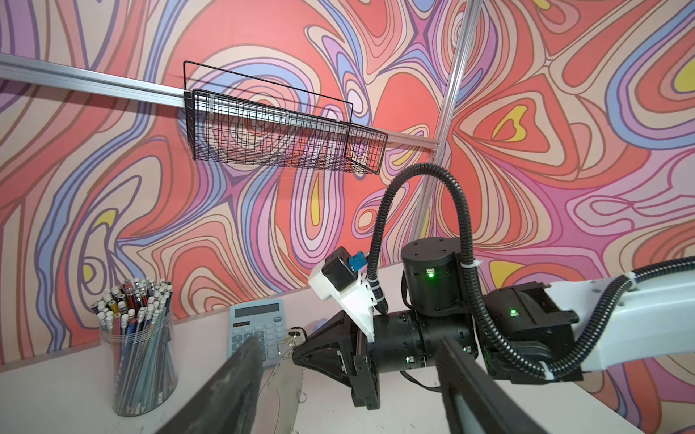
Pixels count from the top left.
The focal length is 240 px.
Question: distance camera the spot at [323, 71]
Give it in cm.
Answer: 59.7

Question: does the camera sit more than 87 centimeters from the spot at [275, 73]
Answer: No.

Question: How far is the spot at [597, 410] from me, looking through this camera (cm)?
Answer: 51.5

Question: Which lies at the greater depth: the spot at [212, 50] or the spot at [229, 262]?
Answer: spot at [229, 262]

Question: How far are the spot at [275, 73] and the spot at [323, 71] from each other (cm)?
Answer: 12.4

Question: From the camera's point of view, which is nearer: the spot at [582, 347] or the spot at [269, 20]?
Answer: spot at [582, 347]

